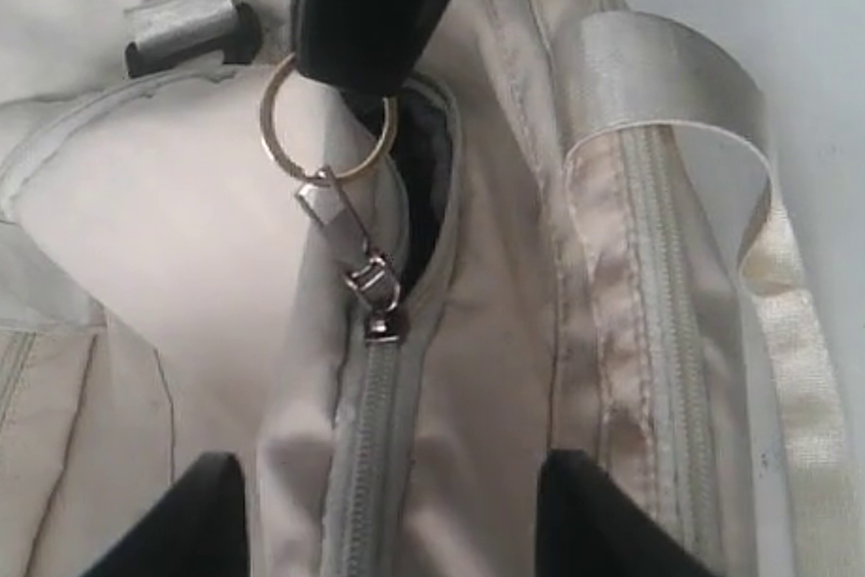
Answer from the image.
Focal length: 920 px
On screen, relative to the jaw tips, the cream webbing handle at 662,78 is higher.
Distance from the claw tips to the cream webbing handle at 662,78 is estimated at 6 inches.
